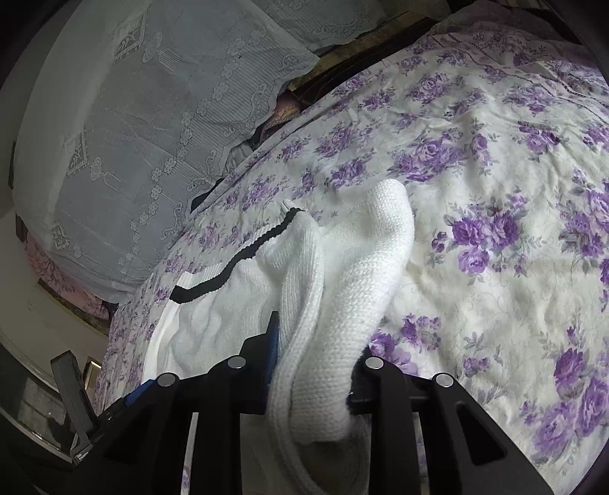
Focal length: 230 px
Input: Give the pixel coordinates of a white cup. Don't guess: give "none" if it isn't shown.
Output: none
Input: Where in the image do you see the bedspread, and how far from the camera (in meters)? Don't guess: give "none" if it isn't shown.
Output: [495, 190], 0.10 m
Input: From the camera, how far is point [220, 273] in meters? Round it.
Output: approximately 0.27 m
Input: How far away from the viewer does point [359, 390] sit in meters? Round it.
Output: approximately 0.07 m
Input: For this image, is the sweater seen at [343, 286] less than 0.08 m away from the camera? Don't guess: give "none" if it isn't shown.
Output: no
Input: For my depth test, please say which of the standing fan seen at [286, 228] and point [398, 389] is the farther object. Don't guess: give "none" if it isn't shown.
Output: none
